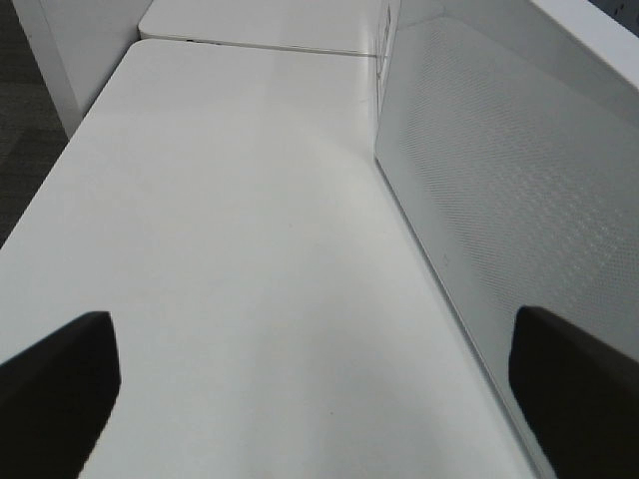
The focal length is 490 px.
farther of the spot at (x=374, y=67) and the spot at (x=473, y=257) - The spot at (x=374, y=67).
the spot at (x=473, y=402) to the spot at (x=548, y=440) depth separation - 268 millimeters.
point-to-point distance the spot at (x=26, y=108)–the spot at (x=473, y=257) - 1849 millimeters.
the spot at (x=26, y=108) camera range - 1762 millimeters.
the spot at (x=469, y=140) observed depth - 355 millimeters.
